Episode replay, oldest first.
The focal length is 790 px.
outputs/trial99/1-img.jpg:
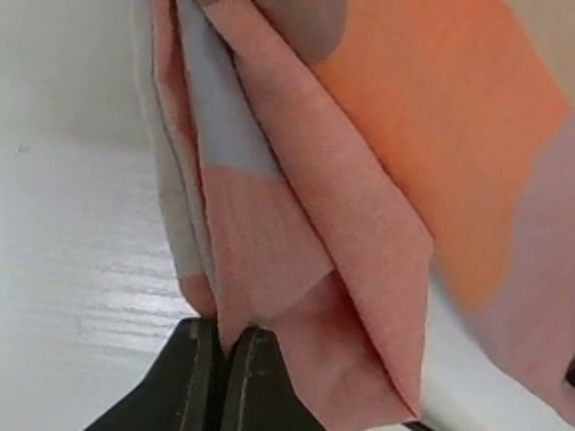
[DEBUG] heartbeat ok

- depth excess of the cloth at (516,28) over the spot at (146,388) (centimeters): 10.2
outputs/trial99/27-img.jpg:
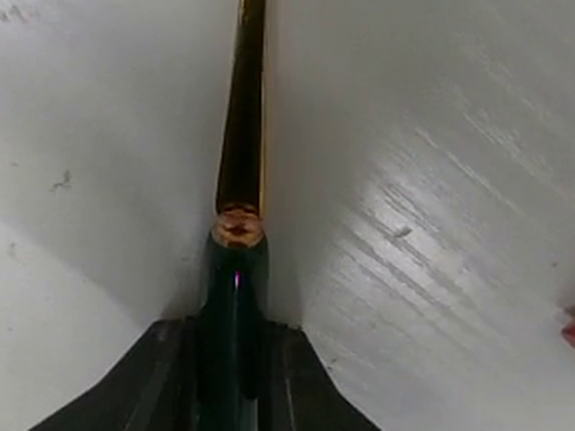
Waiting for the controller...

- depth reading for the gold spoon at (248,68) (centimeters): 11.2
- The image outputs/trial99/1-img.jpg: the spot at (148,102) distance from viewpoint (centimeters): 17.2
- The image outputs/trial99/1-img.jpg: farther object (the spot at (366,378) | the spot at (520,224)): spot at (520,224)
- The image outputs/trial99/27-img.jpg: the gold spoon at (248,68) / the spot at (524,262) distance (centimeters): 6.0
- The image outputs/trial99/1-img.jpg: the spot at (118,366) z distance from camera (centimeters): 22.1
